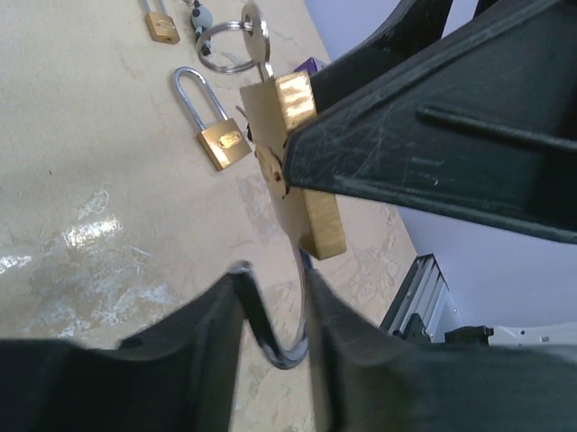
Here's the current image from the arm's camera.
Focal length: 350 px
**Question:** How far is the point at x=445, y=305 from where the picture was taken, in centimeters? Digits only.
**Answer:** 76.4

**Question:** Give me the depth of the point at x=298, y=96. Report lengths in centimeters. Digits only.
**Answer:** 8.7

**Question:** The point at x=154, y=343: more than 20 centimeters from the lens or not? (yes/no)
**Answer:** No.

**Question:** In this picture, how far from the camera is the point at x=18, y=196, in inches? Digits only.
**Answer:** 9.4

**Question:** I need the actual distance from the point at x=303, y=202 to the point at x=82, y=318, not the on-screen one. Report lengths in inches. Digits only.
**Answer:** 9.0

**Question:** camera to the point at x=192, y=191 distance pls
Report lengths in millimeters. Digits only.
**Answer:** 350

